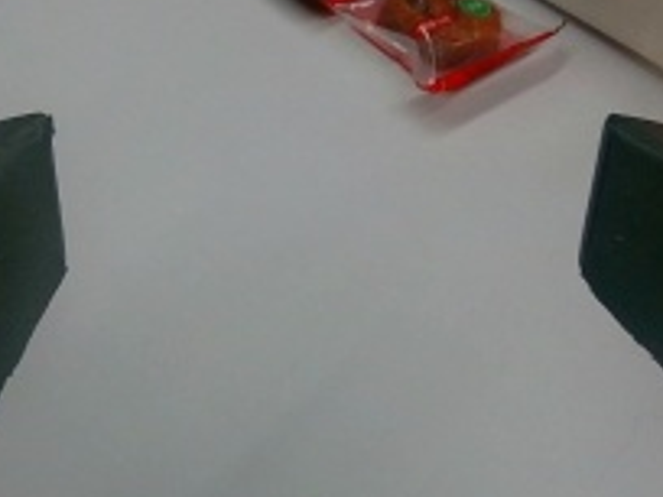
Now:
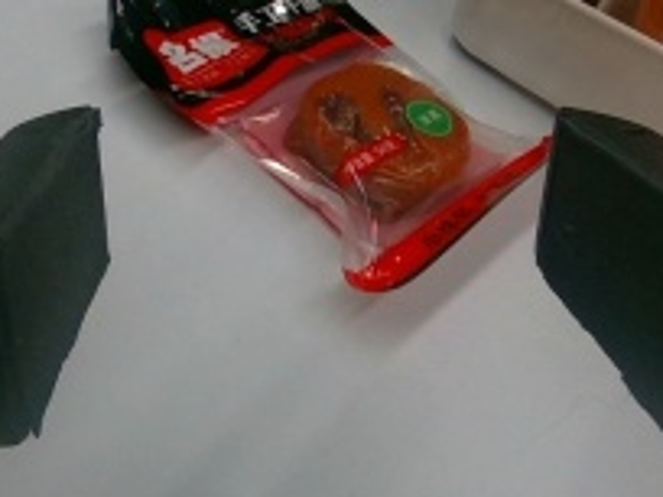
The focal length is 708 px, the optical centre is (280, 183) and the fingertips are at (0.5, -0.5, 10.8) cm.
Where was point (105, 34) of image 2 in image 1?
out of view
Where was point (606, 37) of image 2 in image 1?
out of view
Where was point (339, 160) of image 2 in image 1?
[413, 26]
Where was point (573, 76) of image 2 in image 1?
out of view
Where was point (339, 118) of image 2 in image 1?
[414, 3]
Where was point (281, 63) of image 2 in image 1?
out of view
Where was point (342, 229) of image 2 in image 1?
[414, 70]
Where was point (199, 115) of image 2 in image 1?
[325, 1]
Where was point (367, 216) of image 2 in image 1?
[430, 58]
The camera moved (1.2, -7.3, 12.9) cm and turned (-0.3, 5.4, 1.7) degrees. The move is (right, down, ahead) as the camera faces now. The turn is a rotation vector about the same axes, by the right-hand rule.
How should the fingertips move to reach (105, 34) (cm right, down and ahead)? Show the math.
Match in image 1: out of view, so can't triangulate
Depth ≈ 27.5 cm
Right of the camera = (x - centre x) * depth / focal length = (105 - 280) * 27.5 / 708 = -6.8 cm
Down from the camera = (y - centre y) * depth / focal length = (34 - 183) * 27.5 / 708 = -5.8 cm
Offset = (right, down, depth) - fingertips = (-6.8, -5.8, 27.5) - (0.5, -0.5, 10.8) = (-7.3, -5.3, 16.7) cm
Between the fingers? no
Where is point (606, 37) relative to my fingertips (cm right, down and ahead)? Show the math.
Match in image 1: out of view, so can't triangulate
Depth ≈ 25.6 cm
Right of the camera = (x - centre x) * depth / focal length = (606 - 280) * 25.6 / 708 = 11.8 cm
Down from the camera = (y - centre y) * depth / focal length = (37 - 183) * 25.6 / 708 = -5.3 cm
Offset = (right, down, depth) - fingertips = (11.8, -5.3, 25.6) - (0.5, -0.5, 10.8) = (11.3, -4.8, 14.8) cm
Between the fingers? no
